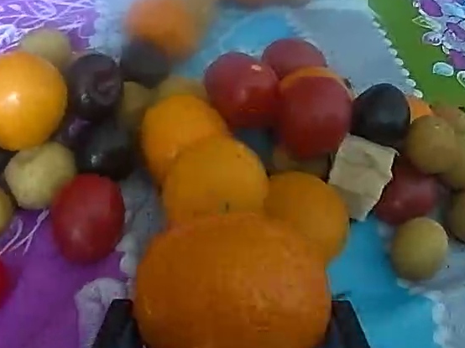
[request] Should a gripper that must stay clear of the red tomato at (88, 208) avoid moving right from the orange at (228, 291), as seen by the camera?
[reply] no
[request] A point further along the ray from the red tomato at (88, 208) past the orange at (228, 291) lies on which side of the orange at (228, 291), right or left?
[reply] right
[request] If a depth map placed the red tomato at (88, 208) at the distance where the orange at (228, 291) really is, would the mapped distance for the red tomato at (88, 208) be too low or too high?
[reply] too low
